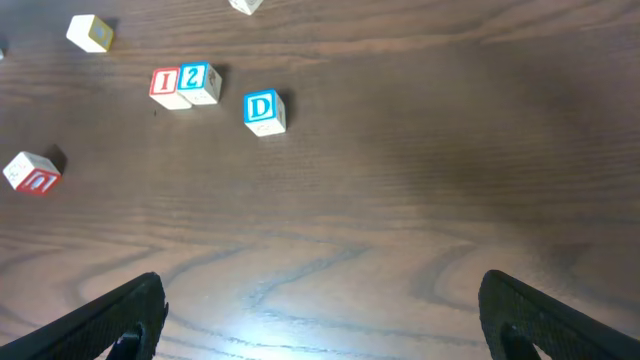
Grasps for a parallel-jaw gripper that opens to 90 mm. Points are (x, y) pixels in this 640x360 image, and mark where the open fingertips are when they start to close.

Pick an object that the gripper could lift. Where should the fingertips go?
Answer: [[235, 125], [301, 101]]

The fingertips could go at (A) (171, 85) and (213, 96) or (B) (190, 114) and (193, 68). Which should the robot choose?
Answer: B

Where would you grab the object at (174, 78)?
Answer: [[158, 114], [227, 68]]

